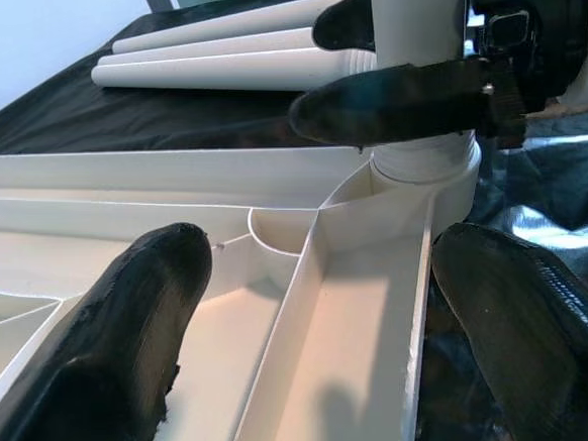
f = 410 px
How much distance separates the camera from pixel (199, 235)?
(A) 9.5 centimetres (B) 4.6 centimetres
A

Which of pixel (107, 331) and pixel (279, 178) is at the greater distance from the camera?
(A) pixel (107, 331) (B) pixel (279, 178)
B

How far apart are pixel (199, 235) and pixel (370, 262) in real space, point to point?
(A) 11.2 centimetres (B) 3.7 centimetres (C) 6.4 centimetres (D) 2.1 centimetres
A

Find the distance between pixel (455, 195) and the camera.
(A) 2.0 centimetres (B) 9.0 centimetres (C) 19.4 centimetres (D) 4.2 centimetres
C

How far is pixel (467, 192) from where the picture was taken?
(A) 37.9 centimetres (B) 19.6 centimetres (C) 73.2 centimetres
B

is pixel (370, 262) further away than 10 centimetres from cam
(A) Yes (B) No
A

